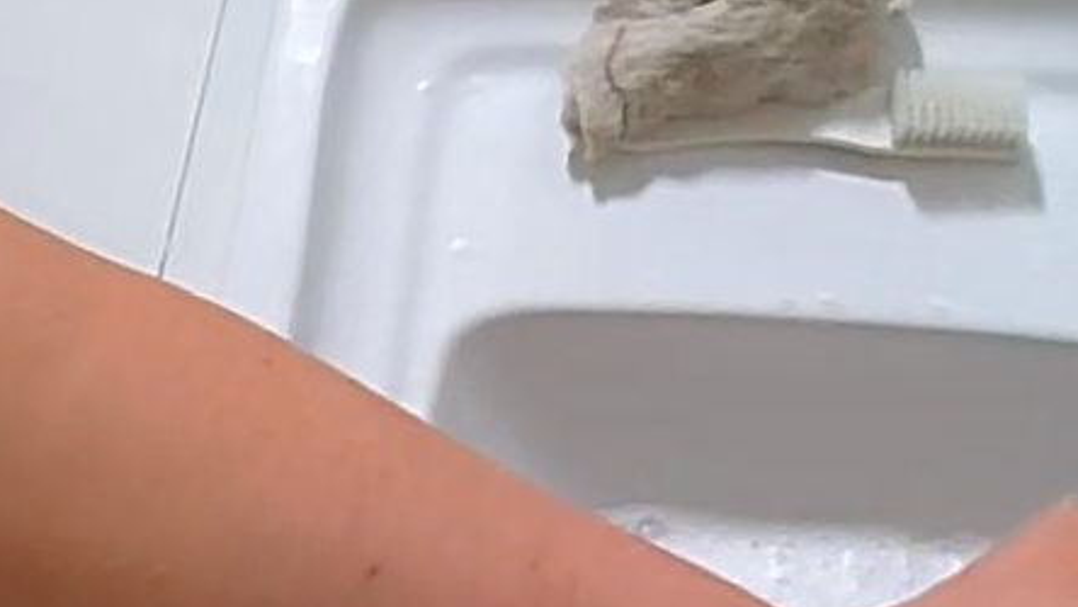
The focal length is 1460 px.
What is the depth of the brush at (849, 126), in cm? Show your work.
Opposite edges: (630, 146), (1028, 136)
Real span parallel to the image plane: about 14.4 cm
Span in pixels = sqrt((1028 - 630)^2 + (146 - 136)^2) = 398 px
Depth = focal length * real span / span in pixels = 1460 * 14.4 / 398 = 52.8 cm
